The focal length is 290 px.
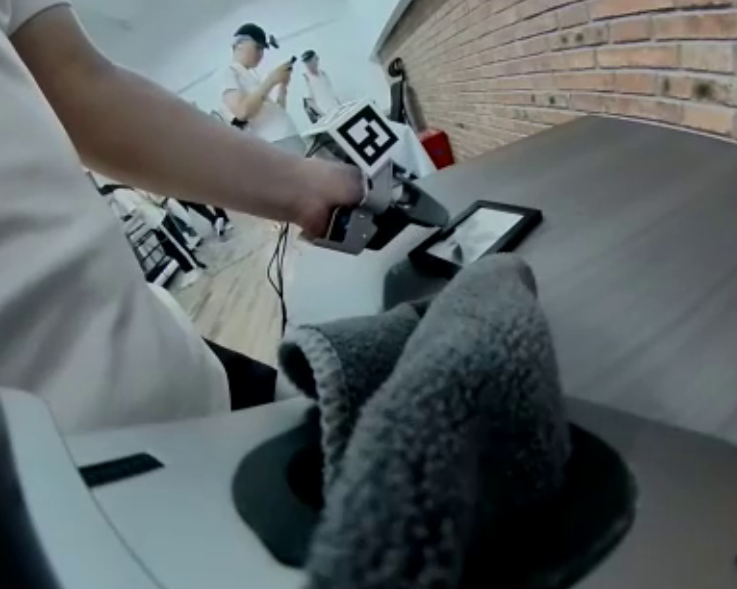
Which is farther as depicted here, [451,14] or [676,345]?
[451,14]

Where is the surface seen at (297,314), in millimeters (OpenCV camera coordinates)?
(-101, 29, 427)

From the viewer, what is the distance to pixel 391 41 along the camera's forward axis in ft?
7.150

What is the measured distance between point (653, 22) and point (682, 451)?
713 mm

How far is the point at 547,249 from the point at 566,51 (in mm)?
707

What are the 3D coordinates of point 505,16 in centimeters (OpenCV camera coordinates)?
(41.0, -93.8, 63.3)

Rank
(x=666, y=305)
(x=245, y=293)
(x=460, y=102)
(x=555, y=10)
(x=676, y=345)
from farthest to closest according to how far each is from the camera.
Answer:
(x=245, y=293)
(x=460, y=102)
(x=555, y=10)
(x=666, y=305)
(x=676, y=345)

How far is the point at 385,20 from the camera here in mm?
1578

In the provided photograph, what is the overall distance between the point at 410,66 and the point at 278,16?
228.5cm

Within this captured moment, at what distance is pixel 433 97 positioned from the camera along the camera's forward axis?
1.785 meters

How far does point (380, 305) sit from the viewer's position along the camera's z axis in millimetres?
355

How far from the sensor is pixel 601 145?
39.7cm

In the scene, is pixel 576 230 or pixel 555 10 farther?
pixel 555 10

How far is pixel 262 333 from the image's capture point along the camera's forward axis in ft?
6.204

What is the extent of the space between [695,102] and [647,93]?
123 millimetres

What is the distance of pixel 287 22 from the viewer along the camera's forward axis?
9.045 feet

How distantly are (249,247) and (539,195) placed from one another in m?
3.450

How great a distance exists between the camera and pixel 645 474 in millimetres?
113

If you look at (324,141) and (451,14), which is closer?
(324,141)

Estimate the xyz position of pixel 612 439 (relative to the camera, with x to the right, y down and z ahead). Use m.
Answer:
(0.145, 0.101, 0.138)

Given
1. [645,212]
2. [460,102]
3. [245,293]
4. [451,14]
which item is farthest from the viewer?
[245,293]

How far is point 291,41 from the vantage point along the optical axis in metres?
2.900

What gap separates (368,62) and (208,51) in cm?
211.9
